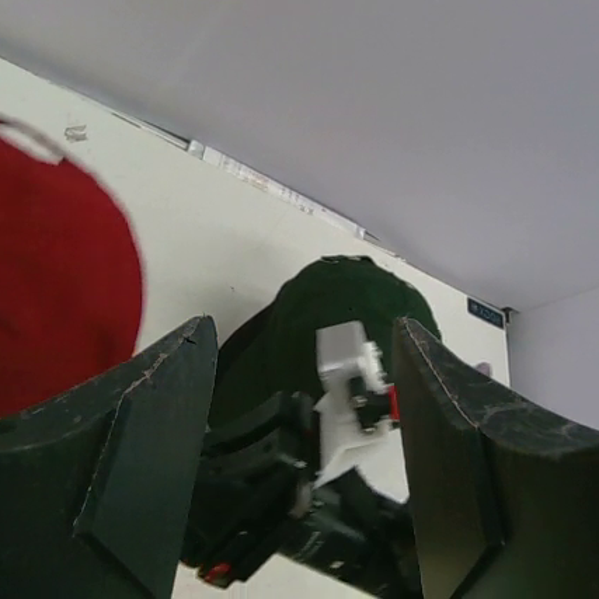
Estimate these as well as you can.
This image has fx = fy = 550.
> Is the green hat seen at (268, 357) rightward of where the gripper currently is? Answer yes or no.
no
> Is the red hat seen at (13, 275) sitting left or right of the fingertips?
Left, no doubt.
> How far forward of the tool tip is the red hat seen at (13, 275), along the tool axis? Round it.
Approximately 7 centimeters.
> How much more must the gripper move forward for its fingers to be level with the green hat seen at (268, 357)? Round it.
Roughly 19 centimeters.
